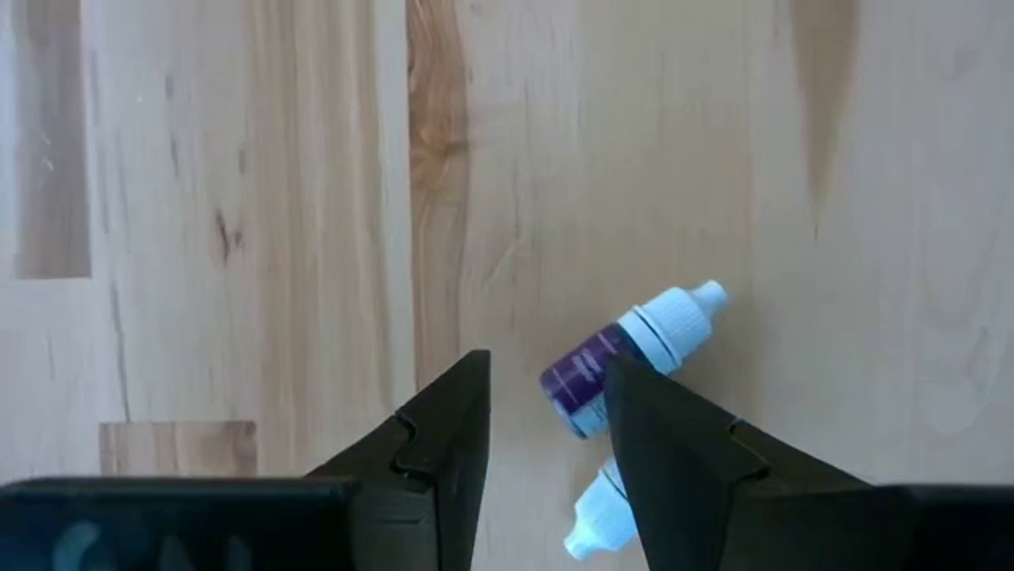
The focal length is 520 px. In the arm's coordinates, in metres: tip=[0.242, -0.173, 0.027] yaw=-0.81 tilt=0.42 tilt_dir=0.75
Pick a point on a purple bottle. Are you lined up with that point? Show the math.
Purple bottle: at (659, 332)
Spot straight below the gripper: (554, 376)
Error right in the image ≈ 0.025 m
Error up in the image ≈ 0.010 m
Image right, in the arm's axes = (cos(yaw), sin(yaw)) = (cos(-0.81), sin(-0.81)) = (0.689, -0.724)
Image up, in the arm's axes = (-sin(yaw), cos(yaw)) = (0.724, 0.689)
Move = error right × image right + error up × image up = 0.025 × (0.689, -0.724) + 0.010 × (0.724, 0.689) = (0.024, -0.011) m
New position = tip + move = (0.242, -0.173) + (0.024, -0.011) = (0.266, -0.184) m
Distance to move = √(0.024² + (-0.011)²) = 0.026 m
Lined up (within 0.02 m)? 0.026 ≥ 0.02, so no
